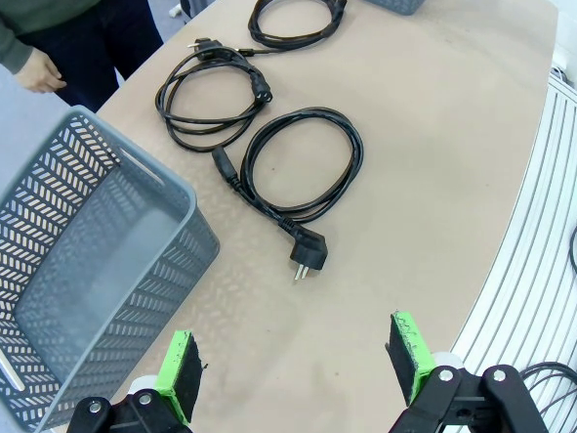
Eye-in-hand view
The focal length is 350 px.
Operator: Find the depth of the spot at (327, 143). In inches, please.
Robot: Somewhere near 17.2 in.
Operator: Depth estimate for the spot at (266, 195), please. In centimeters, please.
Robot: 41.9 cm, roughly.
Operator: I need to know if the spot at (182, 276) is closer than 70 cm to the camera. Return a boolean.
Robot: True
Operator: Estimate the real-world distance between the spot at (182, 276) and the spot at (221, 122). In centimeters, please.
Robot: About 21.1 cm, straight-line.
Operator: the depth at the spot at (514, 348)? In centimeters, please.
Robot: About 45.8 cm from the camera.
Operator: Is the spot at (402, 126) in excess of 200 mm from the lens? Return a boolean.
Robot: True
